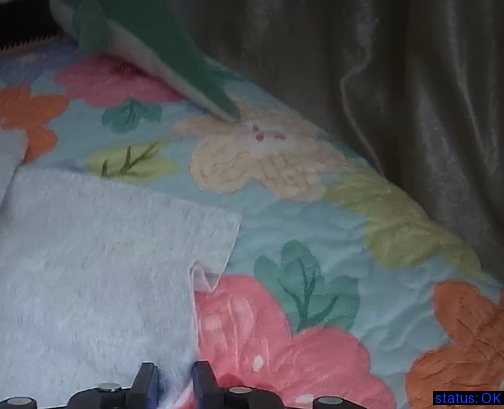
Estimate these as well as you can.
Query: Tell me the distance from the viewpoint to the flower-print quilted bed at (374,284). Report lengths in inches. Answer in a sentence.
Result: The distance between the camera and the flower-print quilted bed at (374,284) comes out to 9.5 inches.
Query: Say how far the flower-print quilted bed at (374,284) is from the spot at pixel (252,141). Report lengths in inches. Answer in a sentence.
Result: The 3D distance between the flower-print quilted bed at (374,284) and the spot at pixel (252,141) comes to 5.7 inches.
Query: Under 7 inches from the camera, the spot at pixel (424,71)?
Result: No
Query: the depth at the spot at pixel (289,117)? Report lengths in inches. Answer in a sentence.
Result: The distance between the lens and the spot at pixel (289,117) is 14.9 inches.
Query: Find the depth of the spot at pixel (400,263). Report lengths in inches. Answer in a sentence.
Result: The spot at pixel (400,263) appears at a camera distance of 10.0 inches.
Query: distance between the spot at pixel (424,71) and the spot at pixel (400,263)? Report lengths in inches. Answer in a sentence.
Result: Going straight from the spot at pixel (424,71) to the spot at pixel (400,263) covers 11.7 inches.
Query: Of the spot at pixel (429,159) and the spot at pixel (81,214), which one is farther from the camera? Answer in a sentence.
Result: Of the spot at pixel (81,214) and the spot at pixel (429,159), the one farther from the camera is the spot at pixel (429,159).
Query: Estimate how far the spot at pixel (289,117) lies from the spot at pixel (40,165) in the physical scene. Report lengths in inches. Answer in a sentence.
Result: The real-world distance between the spot at pixel (40,165) and the spot at pixel (289,117) is approximately 8.7 inches.
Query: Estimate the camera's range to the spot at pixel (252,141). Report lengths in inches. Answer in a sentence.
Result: The estimated depth of the spot at pixel (252,141) from the camera is 12.7 inches.
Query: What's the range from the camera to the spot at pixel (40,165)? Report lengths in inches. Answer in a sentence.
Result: The picture puts the spot at pixel (40,165) at a depth of 11.1 inches.
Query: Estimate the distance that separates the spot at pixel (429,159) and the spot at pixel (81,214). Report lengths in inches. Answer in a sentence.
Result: The distance from the spot at pixel (429,159) to the spot at pixel (81,214) is 15.9 inches.
